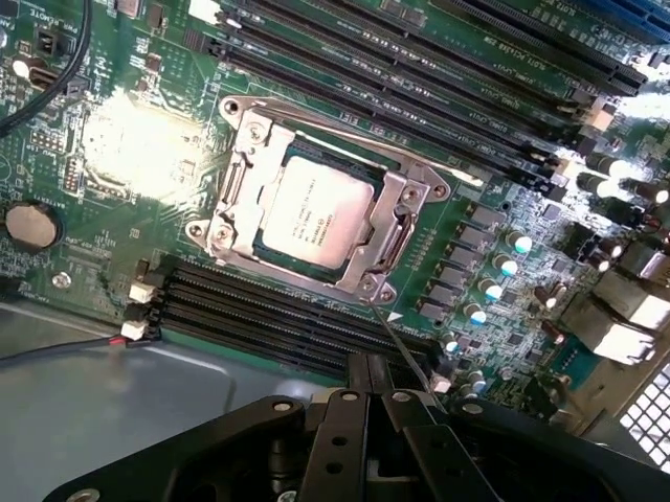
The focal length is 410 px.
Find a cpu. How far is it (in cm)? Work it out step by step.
Position in the image: (313, 214)
Edge pixels: (298, 258), (334, 168)
Apparent span = √((334 - 298)² + (258 - 168)²) = 97 px
True span ≈ 4.3 cm
Distance from the camera = focal length · true span / apparent span = 410 · 4.3 / 97 = 18.2 cm
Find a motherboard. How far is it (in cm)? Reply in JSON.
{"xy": [106, 63], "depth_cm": 15.6}
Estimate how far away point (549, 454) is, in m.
0.084
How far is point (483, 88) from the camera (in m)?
0.163
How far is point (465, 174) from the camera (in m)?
0.178
